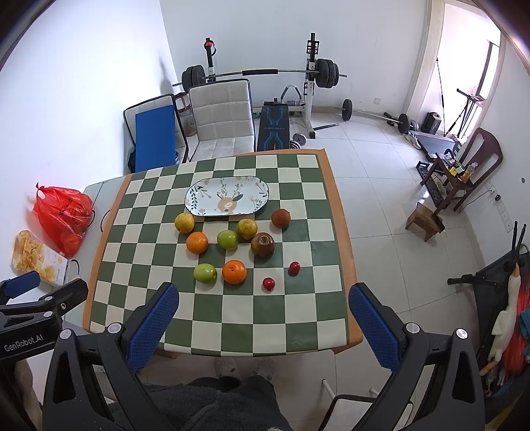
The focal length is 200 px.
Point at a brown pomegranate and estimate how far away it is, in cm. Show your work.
Location: (262, 244)
Opposite edges: (262, 232), (262, 258)
Size in the image = 258 - 232 = 26 px
Physical size ≈ 6.8 cm
Distance = focal length · physical size / size in the image = 200 · 6.8 / 26 = 52.3 cm
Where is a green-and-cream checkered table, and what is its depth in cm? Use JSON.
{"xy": [298, 325], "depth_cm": 46.1}
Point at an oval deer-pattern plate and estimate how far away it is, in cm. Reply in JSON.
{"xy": [227, 200], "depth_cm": 66.1}
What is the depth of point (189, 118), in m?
2.007
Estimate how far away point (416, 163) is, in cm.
181.0
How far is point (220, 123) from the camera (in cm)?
125.3
